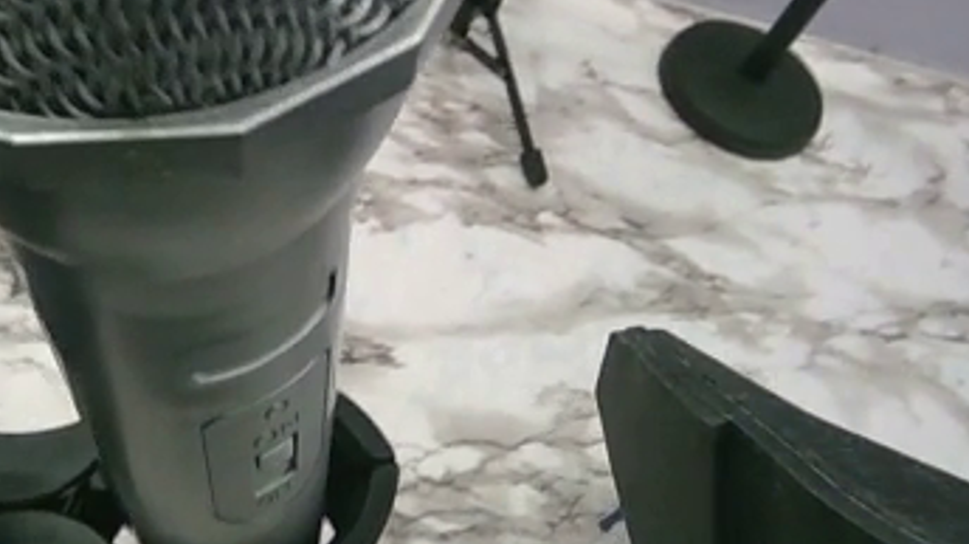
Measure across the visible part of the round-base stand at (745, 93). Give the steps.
Actual span: about 10.6 cm
Endpoints: (671, 42), (809, 138)
Span in pixels = sqrt((809 - 671)^2 + (138 - 42)^2) = 168 px
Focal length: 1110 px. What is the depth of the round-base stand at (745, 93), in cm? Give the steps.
Depth = focal length * actual span / span in pixels = 1110 * 10.6 / 168 = 70.0 cm
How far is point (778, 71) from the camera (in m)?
0.72
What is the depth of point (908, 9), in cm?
75.6
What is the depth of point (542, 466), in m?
0.55
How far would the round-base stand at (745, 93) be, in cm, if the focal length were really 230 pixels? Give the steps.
Depth = focal length * actual span / span in pixels = 230 * 10.6 / 168 = 14.5 cm
